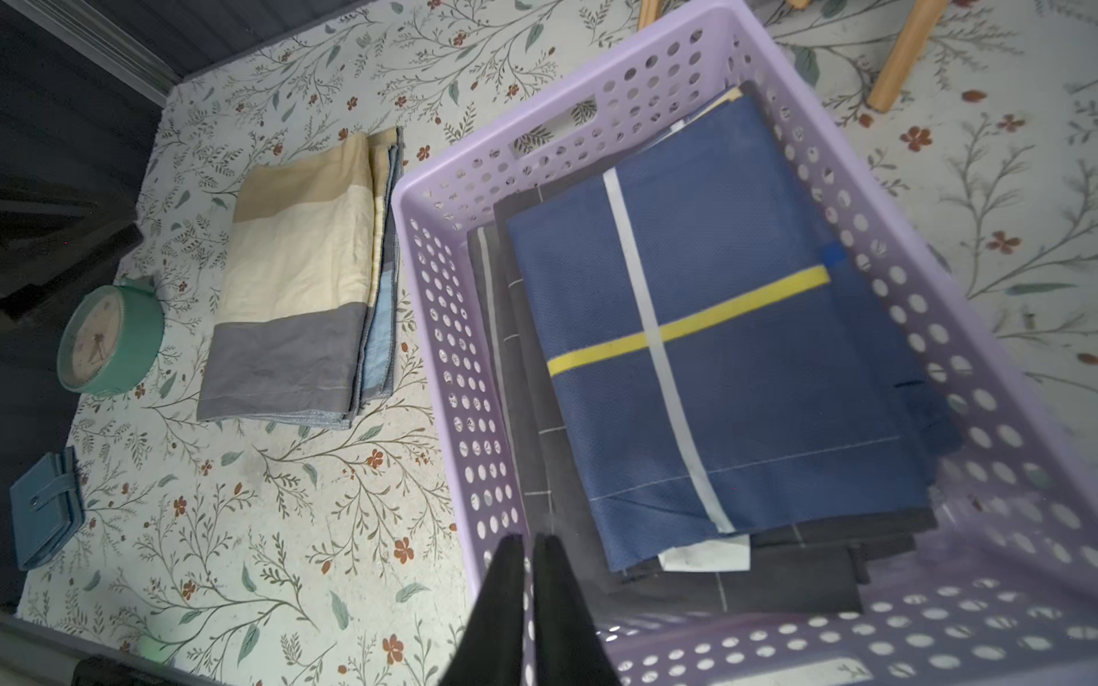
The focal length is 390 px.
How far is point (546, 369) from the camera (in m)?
0.25
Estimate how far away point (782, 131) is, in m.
0.23
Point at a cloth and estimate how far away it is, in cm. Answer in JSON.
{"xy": [787, 375], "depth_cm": 19.6}
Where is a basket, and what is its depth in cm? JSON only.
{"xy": [935, 637], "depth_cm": 17.2}
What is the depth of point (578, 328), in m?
0.24
